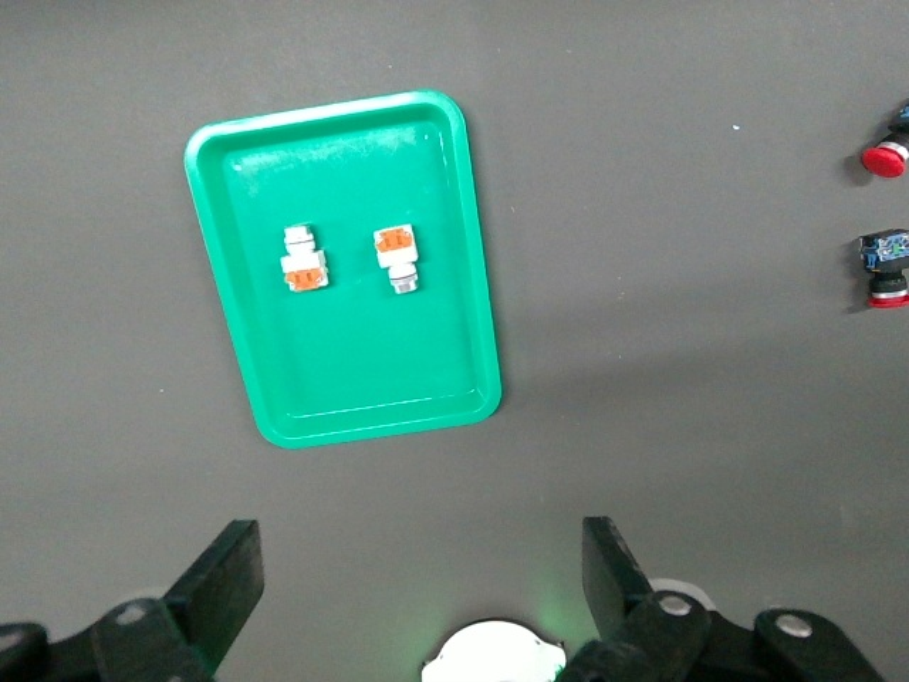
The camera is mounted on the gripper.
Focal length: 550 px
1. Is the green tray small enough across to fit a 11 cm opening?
no
